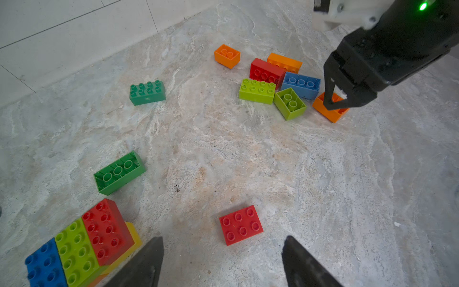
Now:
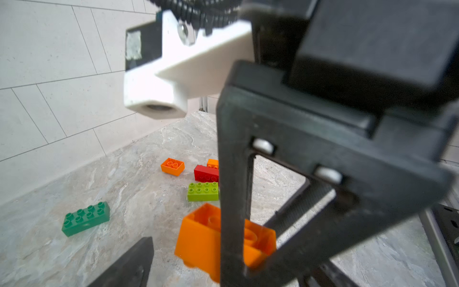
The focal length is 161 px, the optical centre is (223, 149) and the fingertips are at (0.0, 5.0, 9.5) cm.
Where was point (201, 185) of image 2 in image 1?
[256, 83]
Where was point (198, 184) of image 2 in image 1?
[253, 82]
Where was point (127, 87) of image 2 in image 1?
out of view
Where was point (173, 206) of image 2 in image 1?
[223, 100]
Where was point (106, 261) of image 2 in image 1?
[165, 132]
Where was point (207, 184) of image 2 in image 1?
[263, 83]
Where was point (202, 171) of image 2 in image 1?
[260, 67]
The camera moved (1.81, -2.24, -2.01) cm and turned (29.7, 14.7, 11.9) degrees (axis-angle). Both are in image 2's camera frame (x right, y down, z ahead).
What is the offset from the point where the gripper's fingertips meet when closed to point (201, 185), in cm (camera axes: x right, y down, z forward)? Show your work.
Same point in image 1: (256, 83)
Lens distortion: small, but non-square pixels can throw off triangulation
Depth by eye ≈ 32.9 cm
Right of the camera ≈ -4.5 cm
Down from the camera ≈ 6.8 cm
Offset = (right, down, depth) - fingertips = (-4.5, 6.8, 32.9) - (0.0, 5.0, 9.5) = (-4.5, 1.8, 23.4) cm
Between the fingers? no
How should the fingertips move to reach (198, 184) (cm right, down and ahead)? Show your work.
Same point in image 1: (253, 82)
Lens distortion: small, but non-square pixels can throw off triangulation
Depth by eye ≈ 33.4 cm
Right of the camera ≈ -5.1 cm
Down from the camera ≈ 6.8 cm
Offset = (right, down, depth) - fingertips = (-5.1, 6.8, 33.4) - (0.0, 5.0, 9.5) = (-5.1, 1.8, 23.9) cm
Between the fingers? no
